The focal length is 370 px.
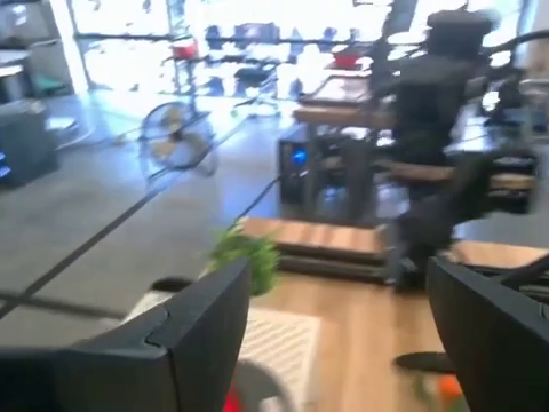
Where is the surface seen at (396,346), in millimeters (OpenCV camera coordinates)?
(181, 208, 532)

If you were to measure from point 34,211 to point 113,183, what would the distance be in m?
0.56

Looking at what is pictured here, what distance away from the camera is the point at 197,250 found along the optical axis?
2.18 meters

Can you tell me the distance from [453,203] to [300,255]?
0.48 m

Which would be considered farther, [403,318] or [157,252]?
[157,252]

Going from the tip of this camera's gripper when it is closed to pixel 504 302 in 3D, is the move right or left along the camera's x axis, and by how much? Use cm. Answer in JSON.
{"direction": "right", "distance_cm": 2.6}

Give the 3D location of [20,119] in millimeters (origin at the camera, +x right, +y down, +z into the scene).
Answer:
(-1943, -664, 3033)

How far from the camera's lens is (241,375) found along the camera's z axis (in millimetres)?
261

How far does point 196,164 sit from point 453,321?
10.367ft

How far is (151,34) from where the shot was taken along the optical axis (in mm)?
4600

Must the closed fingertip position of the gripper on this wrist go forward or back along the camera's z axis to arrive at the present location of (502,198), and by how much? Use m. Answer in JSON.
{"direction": "forward", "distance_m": 0.159}

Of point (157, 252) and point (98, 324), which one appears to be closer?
point (98, 324)

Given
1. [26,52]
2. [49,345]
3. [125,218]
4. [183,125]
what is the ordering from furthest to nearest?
[26,52], [183,125], [125,218], [49,345]

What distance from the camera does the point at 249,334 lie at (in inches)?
15.60

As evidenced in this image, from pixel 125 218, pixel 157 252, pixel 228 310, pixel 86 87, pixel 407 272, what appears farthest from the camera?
pixel 86 87

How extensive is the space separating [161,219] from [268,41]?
8.746 ft

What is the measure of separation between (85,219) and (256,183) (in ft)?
3.94

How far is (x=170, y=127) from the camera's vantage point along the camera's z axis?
3105 mm

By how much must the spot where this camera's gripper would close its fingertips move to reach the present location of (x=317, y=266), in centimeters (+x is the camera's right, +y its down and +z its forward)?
(6.1, 9.3, 58.9)

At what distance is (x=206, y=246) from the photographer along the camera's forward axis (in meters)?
2.21

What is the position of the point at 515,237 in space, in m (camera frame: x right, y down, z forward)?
(1.466, 0.191, 2.107)

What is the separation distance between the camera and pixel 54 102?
4781 millimetres

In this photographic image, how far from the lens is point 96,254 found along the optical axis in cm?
217.5

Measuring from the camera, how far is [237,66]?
4.33 meters

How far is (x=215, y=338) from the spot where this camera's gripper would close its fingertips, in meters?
0.05

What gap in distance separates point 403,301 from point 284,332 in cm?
30.3

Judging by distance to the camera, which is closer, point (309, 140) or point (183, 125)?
point (309, 140)
